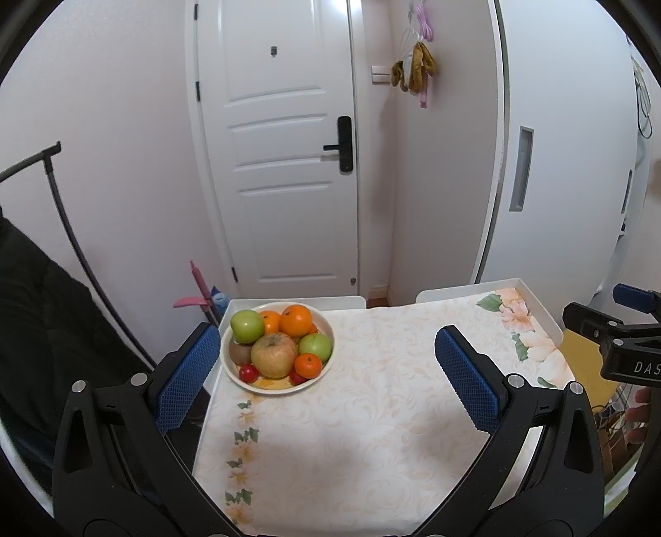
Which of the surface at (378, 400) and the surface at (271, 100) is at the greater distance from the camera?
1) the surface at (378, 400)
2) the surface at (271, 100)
2

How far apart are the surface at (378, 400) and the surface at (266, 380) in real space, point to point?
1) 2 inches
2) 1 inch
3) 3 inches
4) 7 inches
4

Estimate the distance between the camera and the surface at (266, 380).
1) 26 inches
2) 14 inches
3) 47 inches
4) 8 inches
2

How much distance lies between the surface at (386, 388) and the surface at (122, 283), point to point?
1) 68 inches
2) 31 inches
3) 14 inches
2

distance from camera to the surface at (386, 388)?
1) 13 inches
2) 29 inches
1

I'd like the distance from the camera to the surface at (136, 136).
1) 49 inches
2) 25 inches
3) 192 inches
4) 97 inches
2

